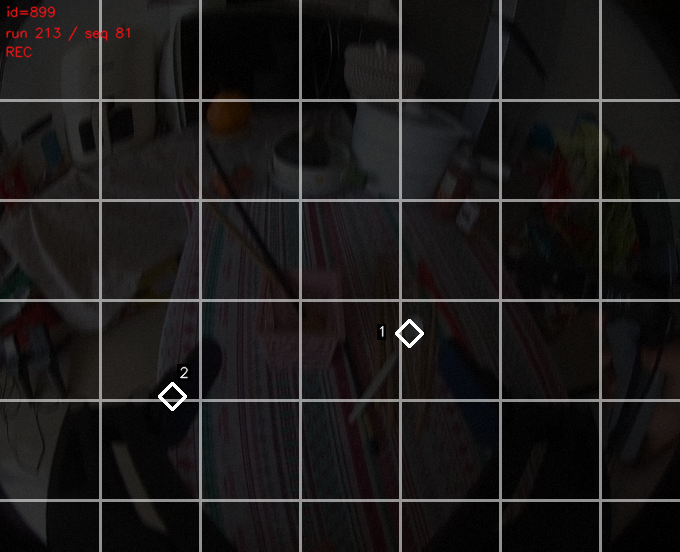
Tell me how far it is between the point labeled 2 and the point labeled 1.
Approx. 30.6 cm.
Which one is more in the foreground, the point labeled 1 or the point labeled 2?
The point labeled 2.
